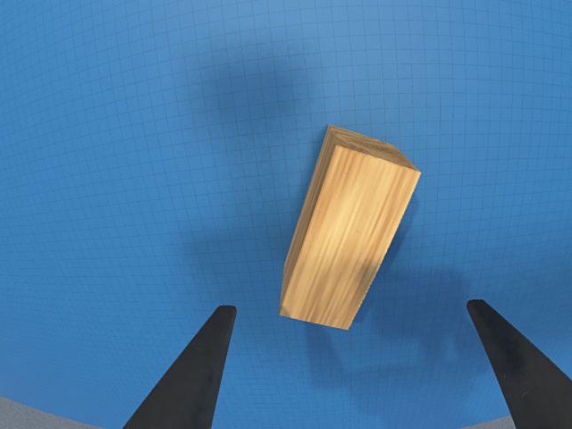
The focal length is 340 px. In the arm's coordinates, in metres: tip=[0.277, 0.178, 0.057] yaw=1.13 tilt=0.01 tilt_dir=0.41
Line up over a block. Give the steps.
Block: at (345, 227)
Where the gripper would land: (345, 246)
Gap right in the image: about 0.000 m
Gap up in the image: about 0.011 m
Image right, in the arm's axes = (cos(yaw), sin(yaw)) = (cos(1.13), sin(1.13)) = (0.427, 0.904)
Image up, in the arm's axes = (-sin(yaw), cos(yaw)) = (-0.904, 0.427)
Move = gap right * image right + gap up * image up = 0.000 * (0.427, 0.904) + 0.011 * (-0.904, 0.427) = (-0.010, 0.005) m
Goal = tip + move = (0.277, 0.178) + (-0.010, 0.005) = (0.267, 0.183) m
Distance to move = sqrt((-0.010)^2 + 0.005^2) = 0.011 m
Lined up to begin with (within 0.02 m)? 0.011 < 0.02, so yes
